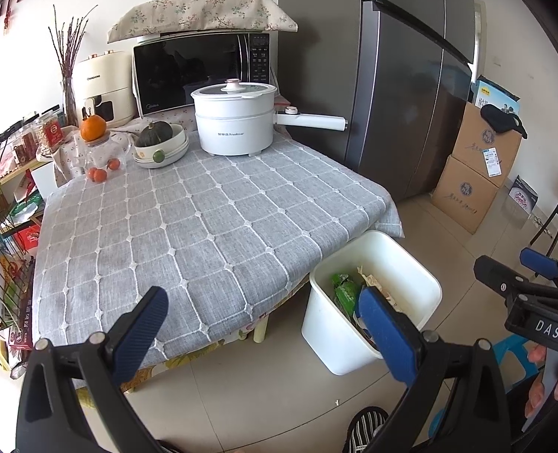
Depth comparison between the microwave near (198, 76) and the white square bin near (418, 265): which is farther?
The microwave is the more distant one.
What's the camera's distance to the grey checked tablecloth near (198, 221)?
About 40.0 centimetres from the camera.
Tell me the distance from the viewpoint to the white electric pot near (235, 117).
Maybe 50.0 centimetres.
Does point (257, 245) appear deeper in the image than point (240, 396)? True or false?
False
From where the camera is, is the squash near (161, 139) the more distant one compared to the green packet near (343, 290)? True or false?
True
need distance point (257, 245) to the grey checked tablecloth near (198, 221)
Around 12.4 centimetres.
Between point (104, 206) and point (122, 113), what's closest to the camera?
The nearer one is point (104, 206).
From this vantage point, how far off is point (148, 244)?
Around 34.6 centimetres.
